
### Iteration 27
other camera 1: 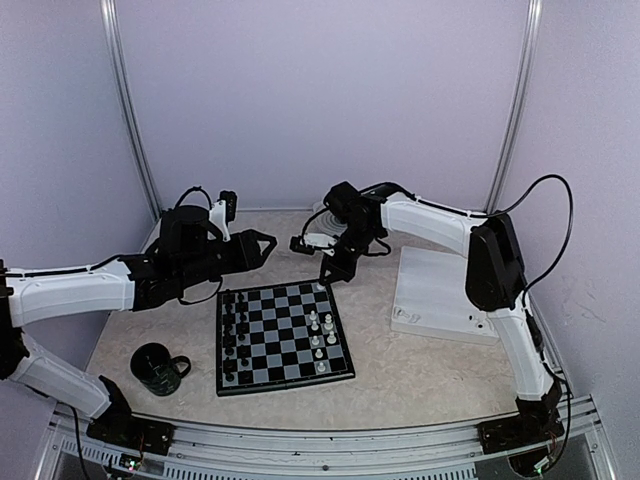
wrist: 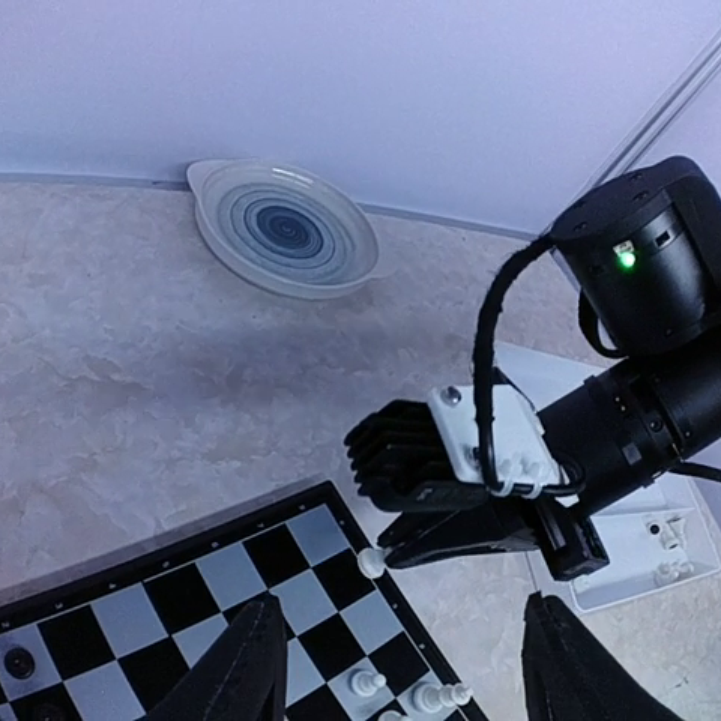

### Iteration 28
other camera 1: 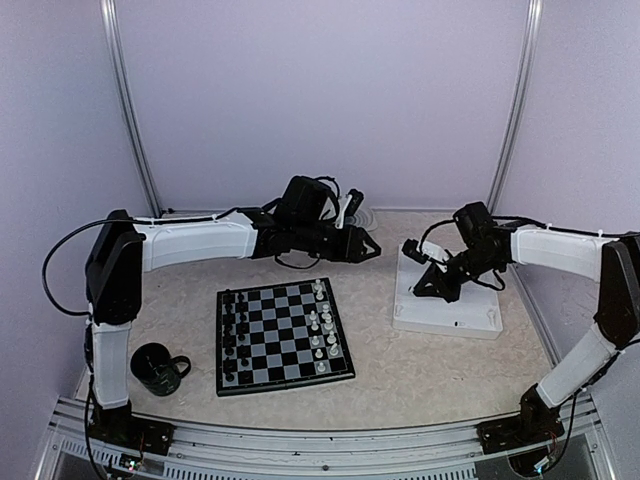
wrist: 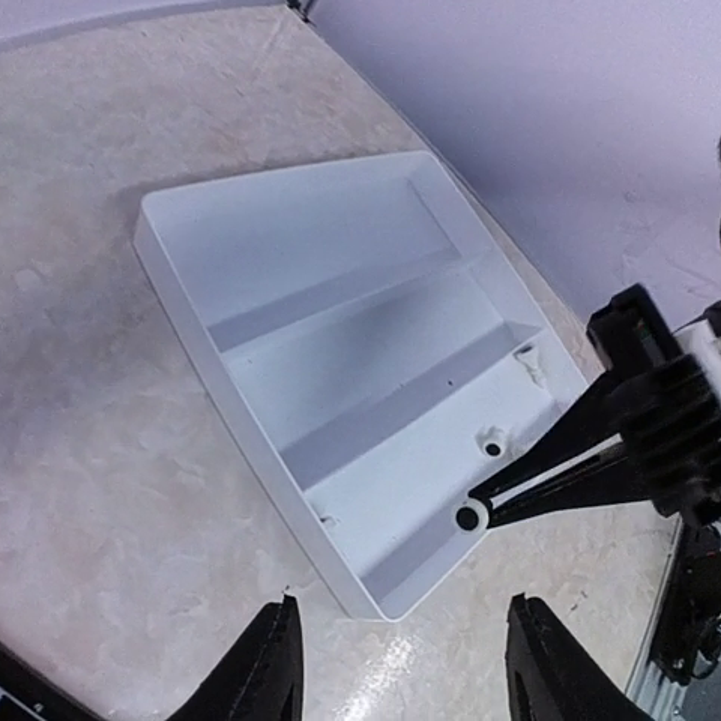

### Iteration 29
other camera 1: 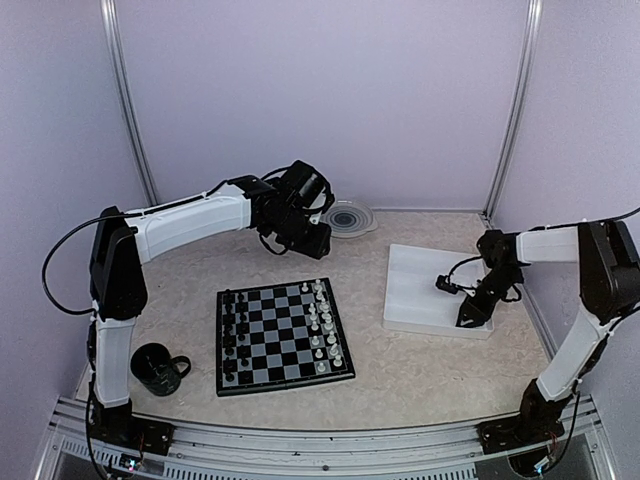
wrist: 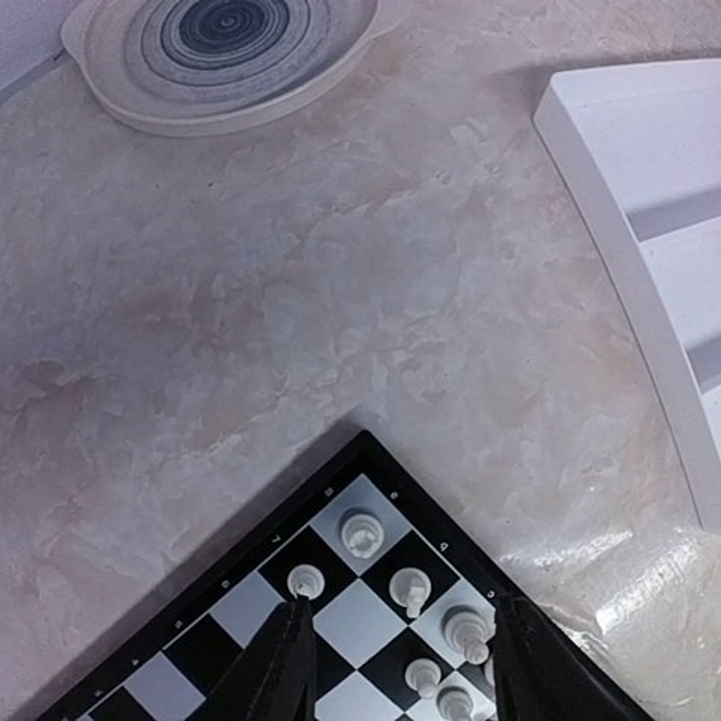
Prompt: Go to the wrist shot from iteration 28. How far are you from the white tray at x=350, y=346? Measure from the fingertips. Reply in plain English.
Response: The Euclidean distance from the gripper fingertips to the white tray at x=350, y=346 is 25.9 cm.

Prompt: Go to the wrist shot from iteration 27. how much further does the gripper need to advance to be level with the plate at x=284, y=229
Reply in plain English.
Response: The remaining forward travel before the fingers are even with the plate at x=284, y=229 is 43.2 cm.

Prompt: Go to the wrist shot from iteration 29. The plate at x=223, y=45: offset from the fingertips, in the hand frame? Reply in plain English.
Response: The fingertips will meet the plate at x=223, y=45 after a gripper-frame move of 10.3 cm left, 13.9 cm up and 26.0 cm forward.

